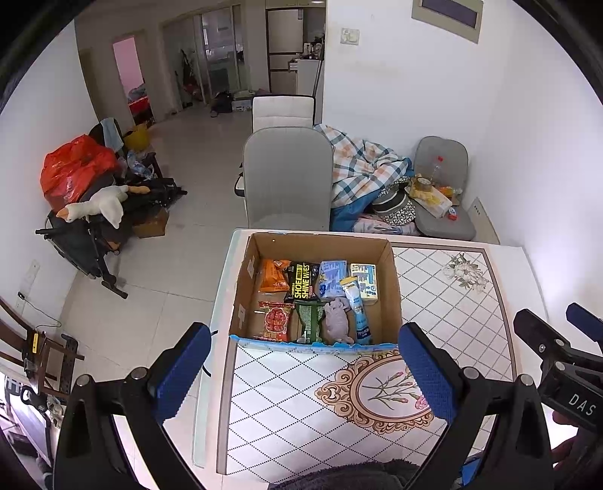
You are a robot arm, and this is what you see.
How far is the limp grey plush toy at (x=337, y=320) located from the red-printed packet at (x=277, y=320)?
0.130 m

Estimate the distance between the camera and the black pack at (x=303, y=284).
0.548 m

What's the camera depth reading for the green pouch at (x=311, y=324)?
0.465 m

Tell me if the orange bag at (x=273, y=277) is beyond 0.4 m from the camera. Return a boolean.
true

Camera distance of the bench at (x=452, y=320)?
0.513 m

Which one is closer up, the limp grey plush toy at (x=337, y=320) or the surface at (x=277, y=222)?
the limp grey plush toy at (x=337, y=320)

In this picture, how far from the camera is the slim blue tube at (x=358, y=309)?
0.479 m

